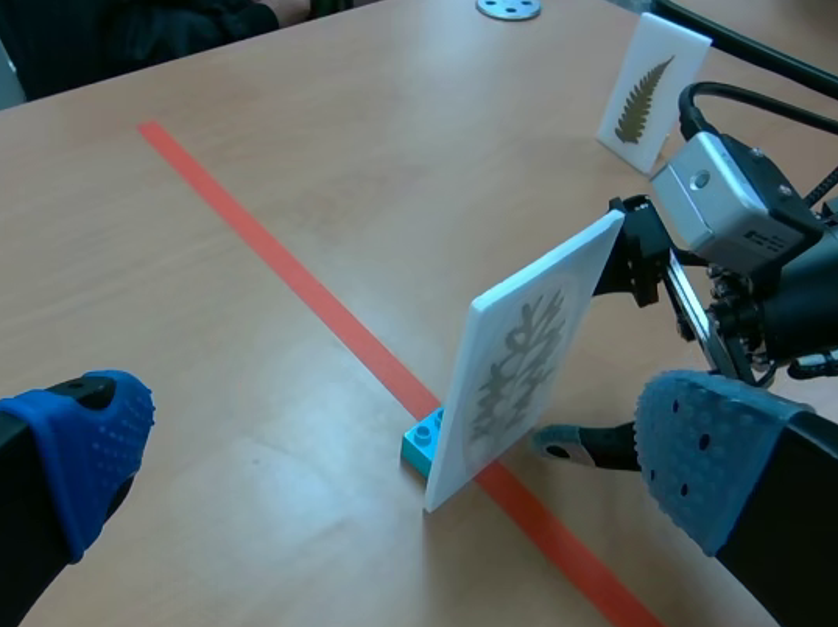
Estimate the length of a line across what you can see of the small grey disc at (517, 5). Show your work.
Physical size: about 7.3 cm
Endpoints: (477, 5), (541, 5)
Apparent size = 541 - 477 = 64 px
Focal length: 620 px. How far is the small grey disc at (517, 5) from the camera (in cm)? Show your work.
Distance from the camera = focal length * physical size / apparent size = 620 * 7.3 / 64 = 70.7 cm
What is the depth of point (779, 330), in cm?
24.5
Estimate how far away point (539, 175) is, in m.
0.500
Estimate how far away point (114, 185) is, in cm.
47.6
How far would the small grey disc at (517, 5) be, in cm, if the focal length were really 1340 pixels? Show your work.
Distance from the camera = focal length * physical size / apparent size = 1340 * 7.3 / 64 = 152.8 cm
